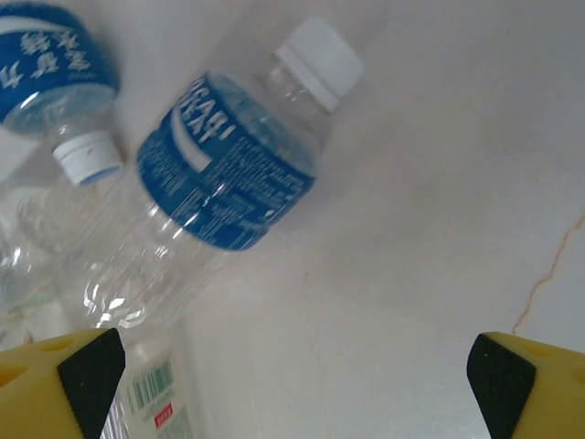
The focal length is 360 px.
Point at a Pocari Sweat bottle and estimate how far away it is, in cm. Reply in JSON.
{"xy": [228, 160], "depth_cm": 12.3}
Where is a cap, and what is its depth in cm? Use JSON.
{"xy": [315, 54], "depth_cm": 12.6}
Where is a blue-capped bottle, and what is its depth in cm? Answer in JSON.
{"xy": [58, 78], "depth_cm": 18.0}
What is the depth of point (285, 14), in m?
0.175
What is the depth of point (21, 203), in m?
0.195
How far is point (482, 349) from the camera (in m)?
0.089
